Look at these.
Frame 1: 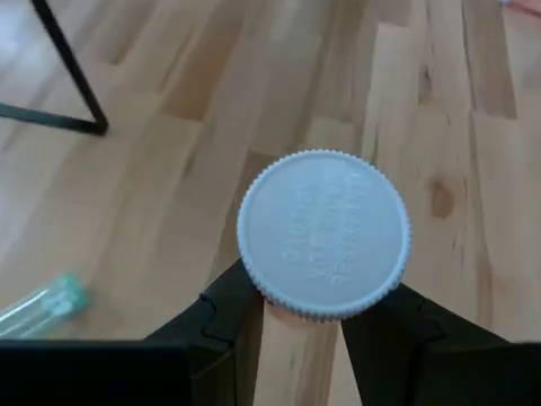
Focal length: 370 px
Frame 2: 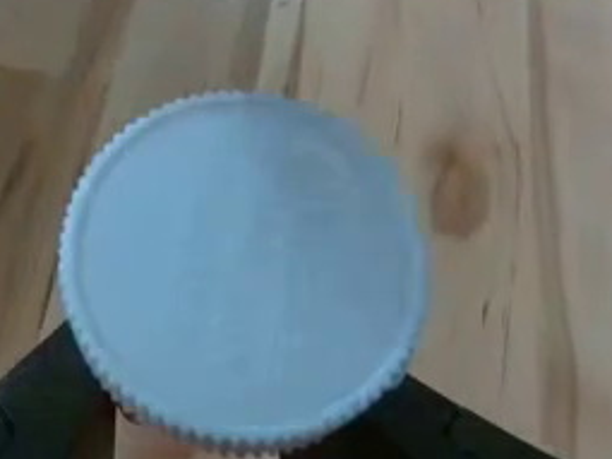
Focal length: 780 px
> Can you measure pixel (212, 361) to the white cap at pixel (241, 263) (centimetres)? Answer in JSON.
{"value_cm": 0.9}
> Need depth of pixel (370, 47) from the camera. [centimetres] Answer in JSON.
{"value_cm": 26.4}
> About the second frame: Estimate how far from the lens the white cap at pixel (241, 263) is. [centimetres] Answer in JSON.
{"value_cm": 7.0}
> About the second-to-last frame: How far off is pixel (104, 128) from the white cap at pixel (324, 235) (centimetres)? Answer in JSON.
{"value_cm": 27.0}
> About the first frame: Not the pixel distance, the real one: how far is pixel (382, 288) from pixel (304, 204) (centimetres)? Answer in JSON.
{"value_cm": 2.1}
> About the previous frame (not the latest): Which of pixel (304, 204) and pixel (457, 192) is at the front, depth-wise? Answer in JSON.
{"value": "pixel (304, 204)"}
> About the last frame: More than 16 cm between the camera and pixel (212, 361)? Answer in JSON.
{"value": false}
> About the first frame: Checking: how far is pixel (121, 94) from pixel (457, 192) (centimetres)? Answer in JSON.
{"value_cm": 28.5}
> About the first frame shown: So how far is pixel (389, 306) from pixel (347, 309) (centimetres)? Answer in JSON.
{"value_cm": 1.1}
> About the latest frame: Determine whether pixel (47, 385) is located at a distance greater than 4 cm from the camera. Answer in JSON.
{"value": true}
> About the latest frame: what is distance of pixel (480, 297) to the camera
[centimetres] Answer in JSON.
{"value_cm": 23.4}
